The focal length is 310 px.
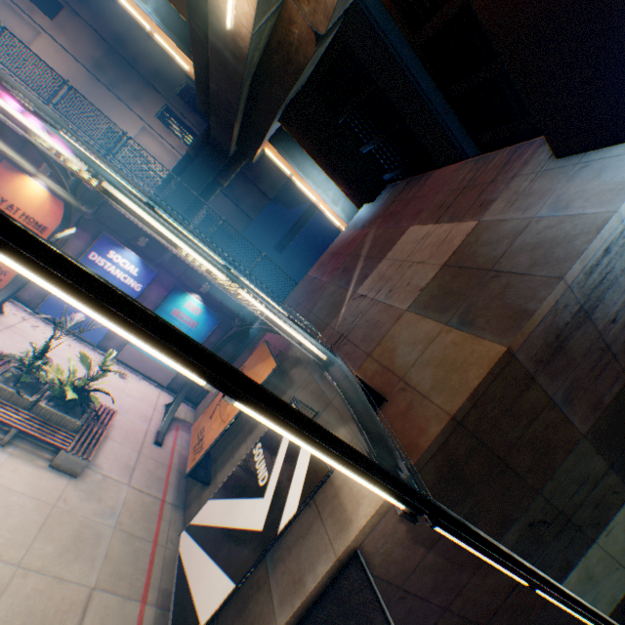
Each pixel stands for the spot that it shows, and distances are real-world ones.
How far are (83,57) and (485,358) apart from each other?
3968 cm

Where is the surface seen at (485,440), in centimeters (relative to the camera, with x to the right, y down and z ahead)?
(311, 230, 561)

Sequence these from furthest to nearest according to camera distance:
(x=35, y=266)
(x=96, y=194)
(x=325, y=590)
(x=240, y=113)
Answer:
(x=240, y=113) → (x=96, y=194) → (x=325, y=590) → (x=35, y=266)

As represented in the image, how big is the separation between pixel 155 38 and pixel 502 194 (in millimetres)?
20634

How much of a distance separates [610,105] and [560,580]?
10.3m

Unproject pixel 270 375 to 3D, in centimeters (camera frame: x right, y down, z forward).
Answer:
(-132, 195, 969)

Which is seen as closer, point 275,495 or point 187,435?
point 275,495

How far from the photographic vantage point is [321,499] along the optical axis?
6.16 meters

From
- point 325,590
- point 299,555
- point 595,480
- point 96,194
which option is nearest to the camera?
point 325,590

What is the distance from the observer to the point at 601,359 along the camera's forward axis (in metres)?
6.08

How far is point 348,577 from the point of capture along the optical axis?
5.32 metres

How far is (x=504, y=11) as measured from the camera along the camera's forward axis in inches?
225

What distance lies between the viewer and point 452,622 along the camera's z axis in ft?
21.3

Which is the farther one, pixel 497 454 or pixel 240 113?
pixel 240 113

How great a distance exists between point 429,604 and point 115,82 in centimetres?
4044

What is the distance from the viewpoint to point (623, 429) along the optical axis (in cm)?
683

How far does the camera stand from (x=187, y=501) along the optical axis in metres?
10.3

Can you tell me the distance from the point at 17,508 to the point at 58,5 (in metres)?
40.2

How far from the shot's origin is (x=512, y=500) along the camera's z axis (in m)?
6.21

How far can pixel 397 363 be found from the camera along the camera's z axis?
6992 mm

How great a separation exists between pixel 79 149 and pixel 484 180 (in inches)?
415

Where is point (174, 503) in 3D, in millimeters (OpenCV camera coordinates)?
(-4405, 6086, 9961)

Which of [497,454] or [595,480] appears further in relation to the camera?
[595,480]
